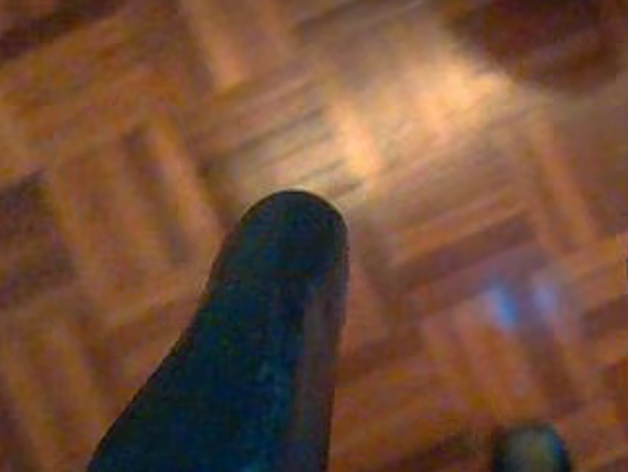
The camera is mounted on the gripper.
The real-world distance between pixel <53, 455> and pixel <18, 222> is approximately 194 mm.
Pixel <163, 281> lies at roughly 679 mm from the camera.
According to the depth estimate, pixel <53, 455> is 691 mm from the camera.
